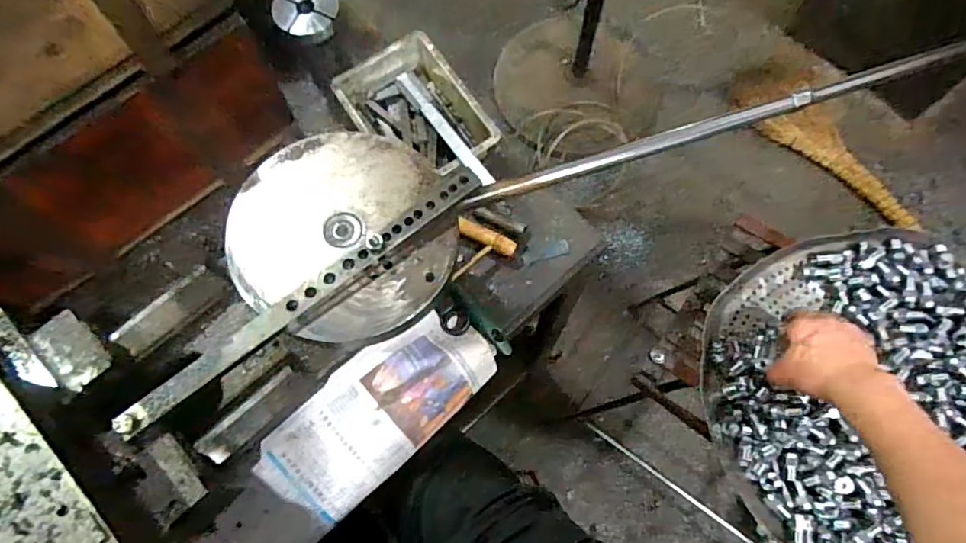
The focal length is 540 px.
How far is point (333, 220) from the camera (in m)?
0.446
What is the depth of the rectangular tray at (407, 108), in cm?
61.6
